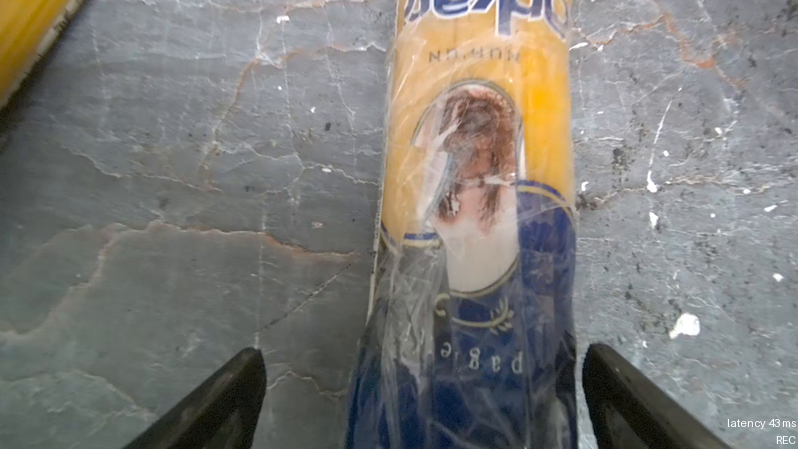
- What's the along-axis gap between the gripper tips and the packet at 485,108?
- About 3.3 cm.
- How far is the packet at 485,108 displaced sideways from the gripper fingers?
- 1.8 cm to the right.
